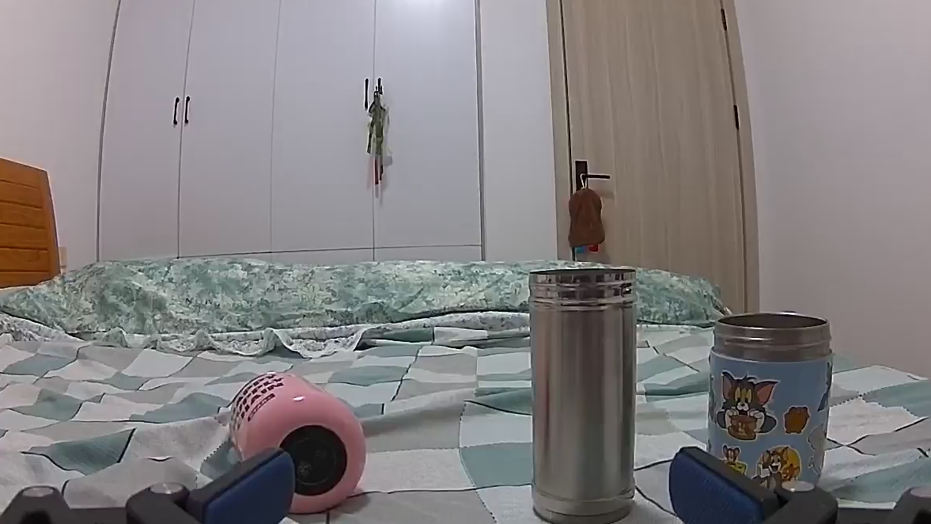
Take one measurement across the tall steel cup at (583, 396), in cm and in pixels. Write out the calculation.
Physical span ≈ 6.0 cm
Edges: (531, 396), (635, 396)
Span in the image = 635 − 531 = 104 px
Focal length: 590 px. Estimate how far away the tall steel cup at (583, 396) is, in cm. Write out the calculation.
Depth = focal length × physical span / span in the image = 590 × 6.0 / 104 = 34.0 cm
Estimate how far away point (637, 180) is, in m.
2.404
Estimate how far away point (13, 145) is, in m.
1.567
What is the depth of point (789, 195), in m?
2.244
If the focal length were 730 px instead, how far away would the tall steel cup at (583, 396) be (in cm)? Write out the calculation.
Depth = focal length × physical span / span in the image = 730 × 6.0 / 104 = 42.1 cm
